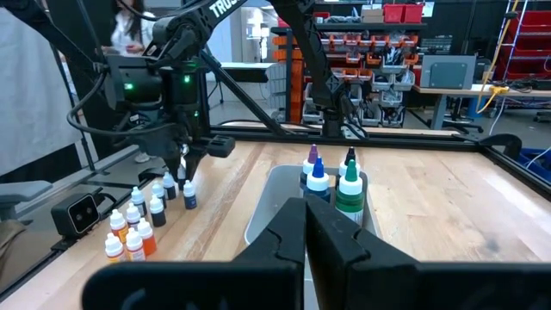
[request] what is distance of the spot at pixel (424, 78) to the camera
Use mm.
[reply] The spot at pixel (424, 78) lies at roughly 2069 mm from the camera.
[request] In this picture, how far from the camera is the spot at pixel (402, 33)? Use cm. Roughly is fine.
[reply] The depth of the spot at pixel (402, 33) is 205 cm.
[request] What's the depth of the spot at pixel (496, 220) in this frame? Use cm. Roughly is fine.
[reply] The distance between the lens and the spot at pixel (496, 220) is 42 cm.
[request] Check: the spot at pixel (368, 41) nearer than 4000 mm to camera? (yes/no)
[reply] Yes.
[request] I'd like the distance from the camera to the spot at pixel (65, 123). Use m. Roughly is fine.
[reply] The range from the camera to the spot at pixel (65, 123) is 2.17 m.
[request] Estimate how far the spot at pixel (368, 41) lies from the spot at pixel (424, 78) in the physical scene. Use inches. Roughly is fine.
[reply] The spot at pixel (424, 78) and the spot at pixel (368, 41) are 20 in apart.
